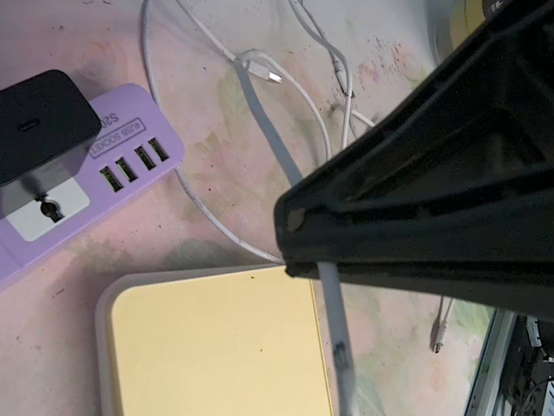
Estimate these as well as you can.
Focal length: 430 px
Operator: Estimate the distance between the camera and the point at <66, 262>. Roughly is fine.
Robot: 236mm
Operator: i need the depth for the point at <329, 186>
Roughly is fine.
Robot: 108mm
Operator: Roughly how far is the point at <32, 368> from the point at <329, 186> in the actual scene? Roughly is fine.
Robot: 189mm
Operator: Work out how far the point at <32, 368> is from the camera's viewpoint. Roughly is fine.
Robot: 218mm
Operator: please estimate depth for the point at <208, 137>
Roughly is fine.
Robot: 298mm
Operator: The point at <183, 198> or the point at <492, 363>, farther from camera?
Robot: The point at <492, 363>
